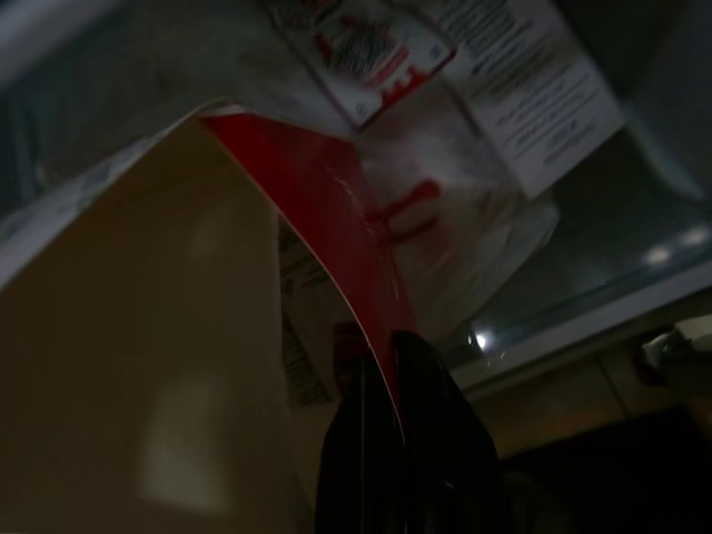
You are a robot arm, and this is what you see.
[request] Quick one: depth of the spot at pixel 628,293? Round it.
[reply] 22 cm
